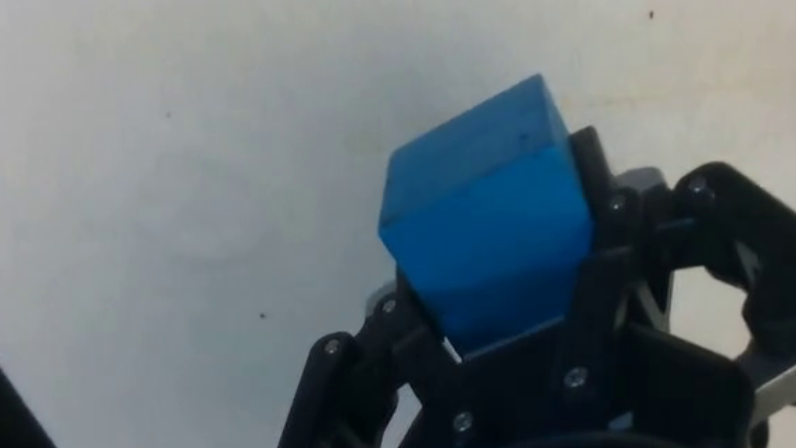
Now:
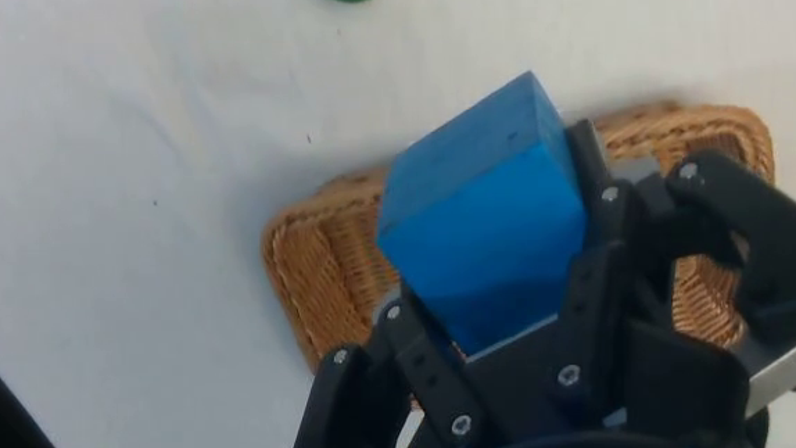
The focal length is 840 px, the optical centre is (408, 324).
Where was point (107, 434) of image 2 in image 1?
out of view
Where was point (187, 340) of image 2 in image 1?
out of view
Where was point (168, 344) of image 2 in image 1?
out of view
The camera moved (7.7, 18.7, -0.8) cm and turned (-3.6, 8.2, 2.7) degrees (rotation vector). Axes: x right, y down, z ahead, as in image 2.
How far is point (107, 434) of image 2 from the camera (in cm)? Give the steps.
Same point in image 1: out of view, so can't triangulate
Depth ~ 69.1 cm
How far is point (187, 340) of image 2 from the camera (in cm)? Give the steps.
Same point in image 1: out of view, so can't triangulate
Depth ~ 62.8 cm
